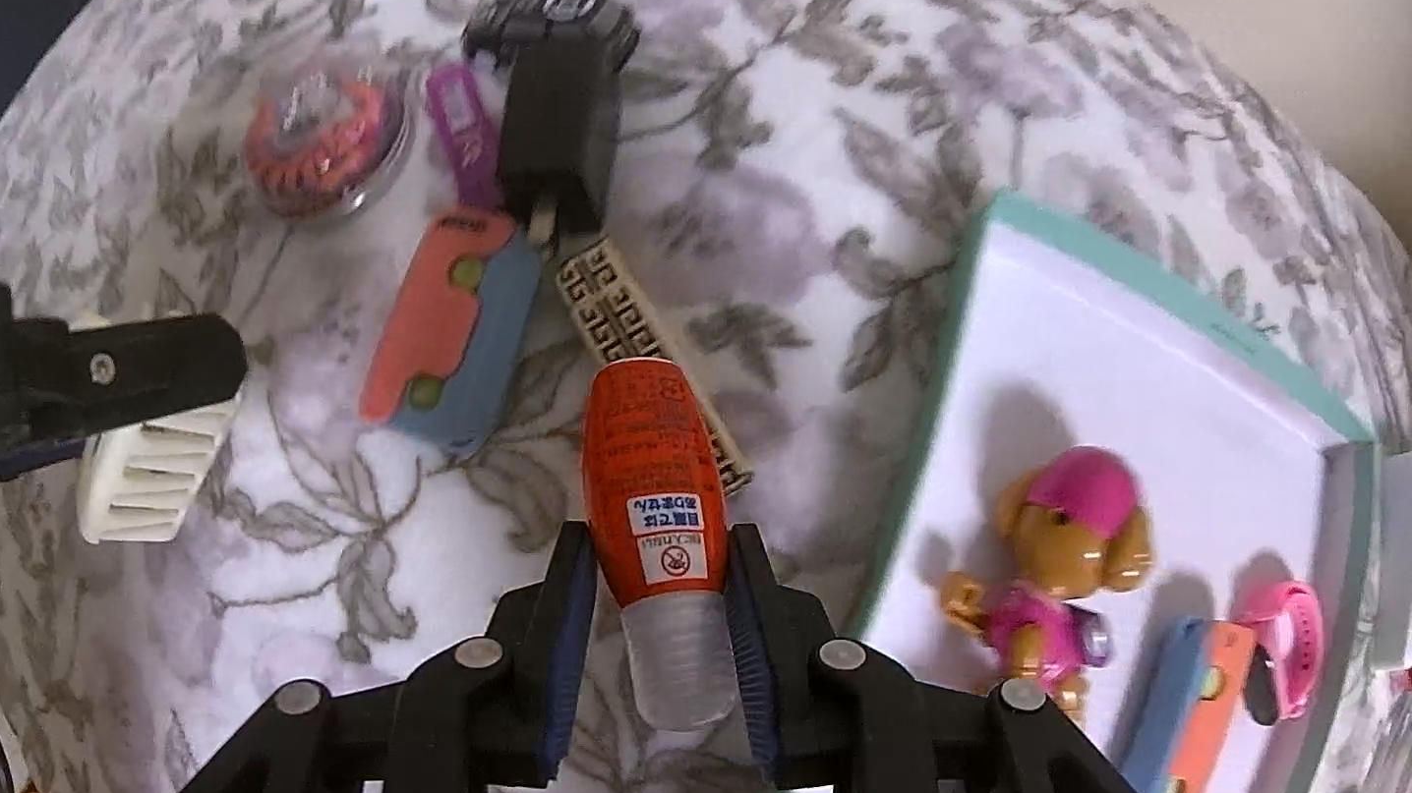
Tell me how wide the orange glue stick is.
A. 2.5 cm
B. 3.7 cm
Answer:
A. 2.5 cm
